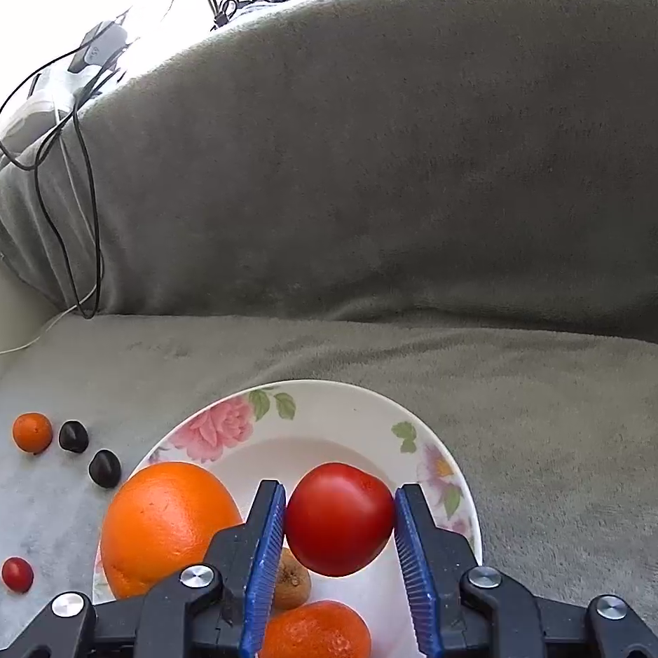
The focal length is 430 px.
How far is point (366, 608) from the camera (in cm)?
15.7
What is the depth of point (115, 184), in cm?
26.8
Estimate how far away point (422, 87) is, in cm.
16.0
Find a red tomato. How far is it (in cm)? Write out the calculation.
Position in the image: (340, 529)
Edges: (290, 497), (386, 544)
Size in the image = √((386 - 290)² + (544 - 497)²) = 107 px
Real size ≈ 3.0 cm
Distance from the camera = focal length × real size / size in the image = 430 × 3.0 / 107 = 12.1 cm
